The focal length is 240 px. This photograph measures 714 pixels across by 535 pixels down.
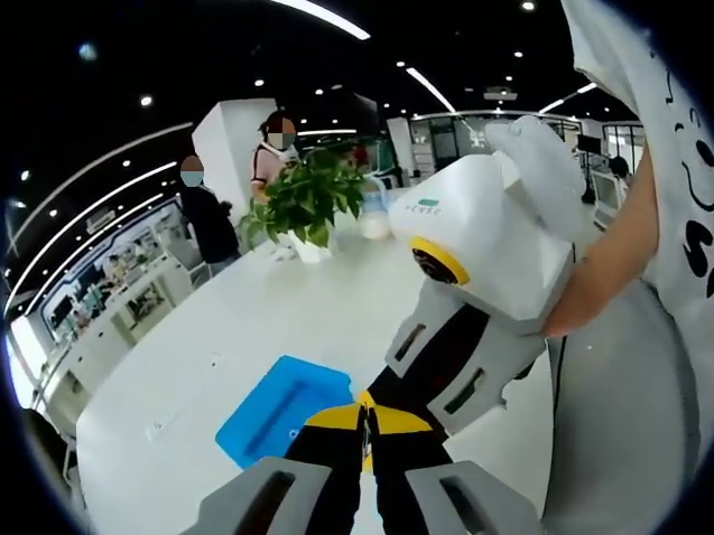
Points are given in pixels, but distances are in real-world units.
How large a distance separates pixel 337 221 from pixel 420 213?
43.53 inches

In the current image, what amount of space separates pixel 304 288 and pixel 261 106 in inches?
126.70

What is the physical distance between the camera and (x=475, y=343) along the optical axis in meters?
0.112

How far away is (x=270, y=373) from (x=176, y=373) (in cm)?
35.3

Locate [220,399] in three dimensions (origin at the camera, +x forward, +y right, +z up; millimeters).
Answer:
(326, -253, -229)

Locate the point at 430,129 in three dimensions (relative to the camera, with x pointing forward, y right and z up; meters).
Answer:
(4.810, 1.717, 3.394)

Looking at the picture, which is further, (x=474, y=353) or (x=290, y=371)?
(x=290, y=371)

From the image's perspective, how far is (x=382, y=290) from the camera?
512mm

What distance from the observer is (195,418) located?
286 mm

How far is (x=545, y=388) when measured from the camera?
0.664 ft

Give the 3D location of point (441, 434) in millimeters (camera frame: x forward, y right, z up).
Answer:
(92, 42, -85)

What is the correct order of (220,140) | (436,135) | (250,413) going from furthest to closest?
(436,135) > (220,140) > (250,413)

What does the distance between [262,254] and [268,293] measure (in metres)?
0.422

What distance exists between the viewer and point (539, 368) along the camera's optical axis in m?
0.232

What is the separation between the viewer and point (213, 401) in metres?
0.321

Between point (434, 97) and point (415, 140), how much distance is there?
4.094 ft

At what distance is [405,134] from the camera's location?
5.112 metres

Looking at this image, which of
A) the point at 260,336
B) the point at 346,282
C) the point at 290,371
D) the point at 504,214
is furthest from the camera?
the point at 346,282

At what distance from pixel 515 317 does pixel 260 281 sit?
2.536 ft

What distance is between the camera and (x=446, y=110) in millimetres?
4438

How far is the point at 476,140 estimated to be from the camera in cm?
453.1

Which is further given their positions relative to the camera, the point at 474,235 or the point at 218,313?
the point at 218,313

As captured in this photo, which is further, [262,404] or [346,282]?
[346,282]
